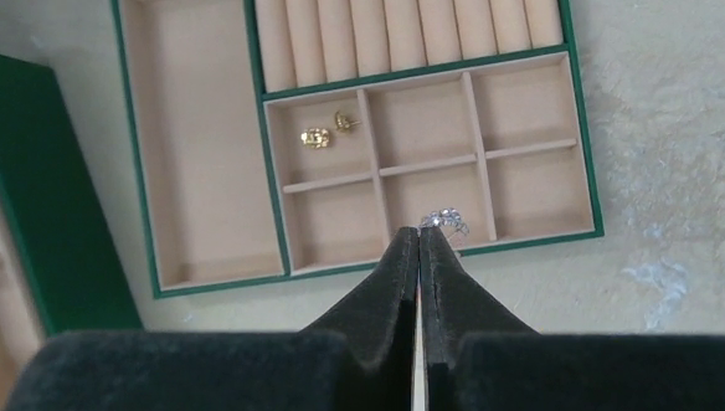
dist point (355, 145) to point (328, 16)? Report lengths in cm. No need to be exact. 6 centimetres.
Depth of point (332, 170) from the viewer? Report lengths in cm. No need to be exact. 27 centimetres.
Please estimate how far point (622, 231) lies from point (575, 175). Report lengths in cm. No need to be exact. 4 centimetres.
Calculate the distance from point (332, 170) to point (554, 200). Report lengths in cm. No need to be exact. 11 centimetres.
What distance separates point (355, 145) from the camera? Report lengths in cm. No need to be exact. 27 centimetres.
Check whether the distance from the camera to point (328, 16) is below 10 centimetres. No.
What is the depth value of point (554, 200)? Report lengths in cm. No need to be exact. 25 centimetres.
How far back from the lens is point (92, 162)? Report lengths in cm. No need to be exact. 30 centimetres.
